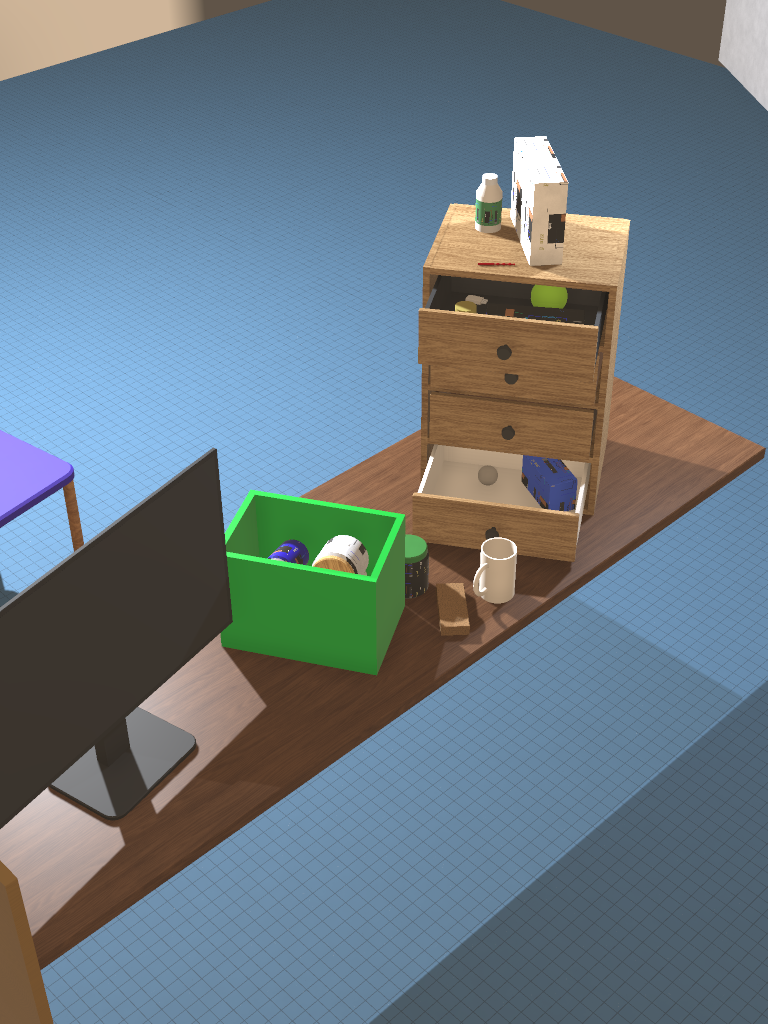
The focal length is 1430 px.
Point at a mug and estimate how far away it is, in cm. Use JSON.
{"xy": [496, 571], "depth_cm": 271.1}
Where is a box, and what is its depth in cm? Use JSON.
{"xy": [549, 483], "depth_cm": 291.3}
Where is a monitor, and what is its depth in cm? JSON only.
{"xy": [112, 651], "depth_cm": 229.3}
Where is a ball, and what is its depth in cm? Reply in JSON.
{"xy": [487, 475], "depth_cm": 301.0}
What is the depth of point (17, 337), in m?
4.863
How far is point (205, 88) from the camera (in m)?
6.692
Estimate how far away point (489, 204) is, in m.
2.800
